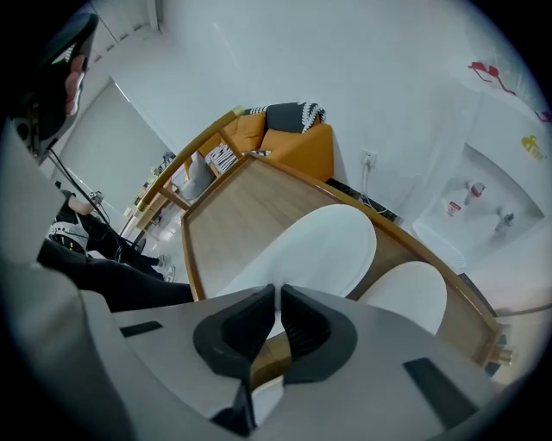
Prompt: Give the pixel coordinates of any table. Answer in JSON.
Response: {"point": [229, 212]}

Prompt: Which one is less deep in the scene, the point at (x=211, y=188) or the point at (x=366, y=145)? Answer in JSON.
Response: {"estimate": "point at (x=211, y=188)"}

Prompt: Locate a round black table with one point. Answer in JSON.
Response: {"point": null}

